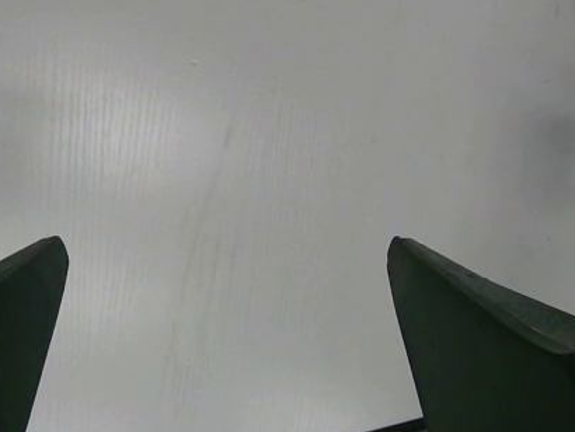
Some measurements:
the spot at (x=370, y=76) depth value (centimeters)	42.9
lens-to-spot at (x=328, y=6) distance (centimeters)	39.2
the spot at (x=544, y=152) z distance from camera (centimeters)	58.7
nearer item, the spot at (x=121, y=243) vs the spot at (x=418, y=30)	spot at (x=121, y=243)
